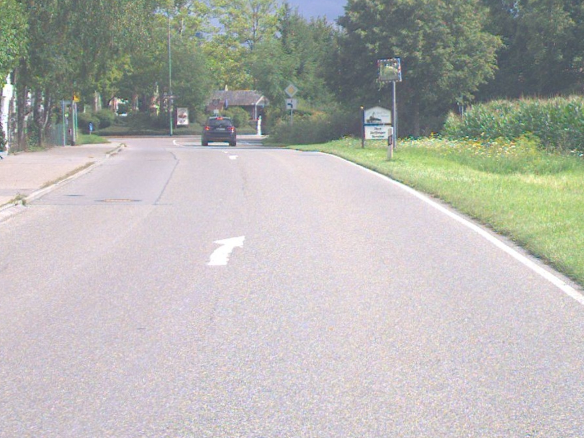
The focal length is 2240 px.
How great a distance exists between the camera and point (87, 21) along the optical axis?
6967 cm

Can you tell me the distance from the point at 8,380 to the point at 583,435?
3713mm

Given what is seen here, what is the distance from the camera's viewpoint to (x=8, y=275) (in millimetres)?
21325

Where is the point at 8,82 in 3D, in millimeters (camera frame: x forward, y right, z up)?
(53739, -6767, 3237)

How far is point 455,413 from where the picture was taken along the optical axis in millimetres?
11467

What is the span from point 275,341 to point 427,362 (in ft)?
5.50

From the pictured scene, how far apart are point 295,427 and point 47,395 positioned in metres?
1.95

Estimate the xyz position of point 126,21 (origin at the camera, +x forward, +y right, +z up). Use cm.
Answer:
(7456, -551, 653)

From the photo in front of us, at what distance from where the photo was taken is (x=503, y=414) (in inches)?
453

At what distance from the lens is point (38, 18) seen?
56251 millimetres

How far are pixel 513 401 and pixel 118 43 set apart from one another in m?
67.7

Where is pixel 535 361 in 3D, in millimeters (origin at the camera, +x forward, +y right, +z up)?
(13963, 1523, -890)

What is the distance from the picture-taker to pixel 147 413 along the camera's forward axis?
11542mm

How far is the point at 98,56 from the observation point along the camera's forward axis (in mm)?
80104

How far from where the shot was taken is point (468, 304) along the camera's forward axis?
18085 mm

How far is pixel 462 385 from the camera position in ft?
41.8

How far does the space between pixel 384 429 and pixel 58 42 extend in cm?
5871
